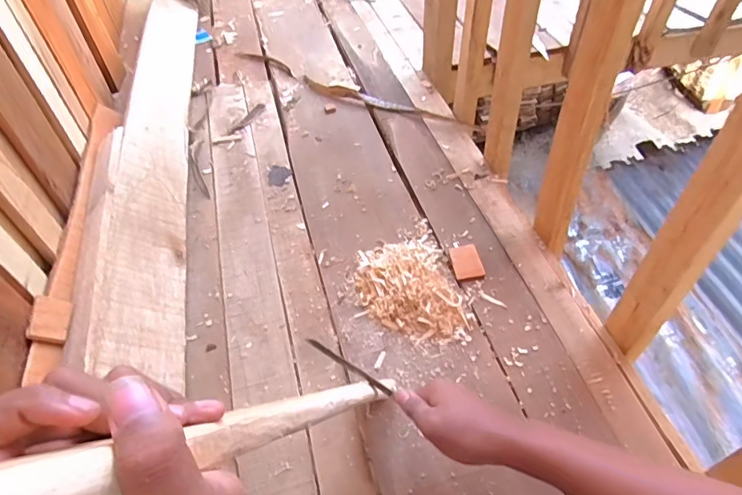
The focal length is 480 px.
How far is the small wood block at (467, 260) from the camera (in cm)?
74.3
